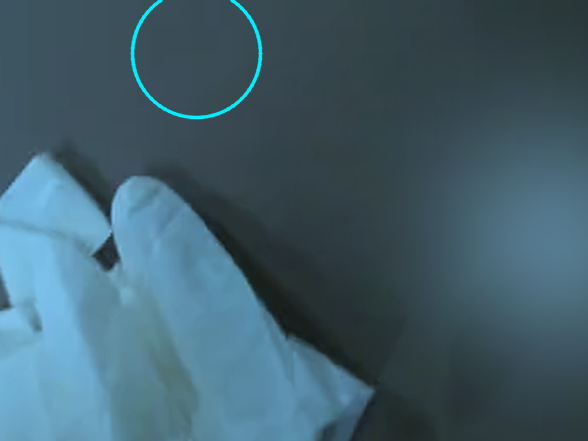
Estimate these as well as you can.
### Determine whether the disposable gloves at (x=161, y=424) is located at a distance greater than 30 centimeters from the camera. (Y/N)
N

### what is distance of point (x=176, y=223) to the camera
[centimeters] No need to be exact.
16 centimeters

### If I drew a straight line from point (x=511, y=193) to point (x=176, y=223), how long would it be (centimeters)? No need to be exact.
9 centimeters

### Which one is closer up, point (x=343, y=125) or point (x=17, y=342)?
Point (x=17, y=342)

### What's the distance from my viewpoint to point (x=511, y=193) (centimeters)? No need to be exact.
19 centimeters

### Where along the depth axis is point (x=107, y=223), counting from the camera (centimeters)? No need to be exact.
17 centimeters

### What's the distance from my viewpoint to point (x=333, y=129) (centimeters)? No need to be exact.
18 centimeters

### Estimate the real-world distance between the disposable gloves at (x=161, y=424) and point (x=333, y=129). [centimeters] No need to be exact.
9 centimeters

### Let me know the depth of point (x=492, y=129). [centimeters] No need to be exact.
19 centimeters

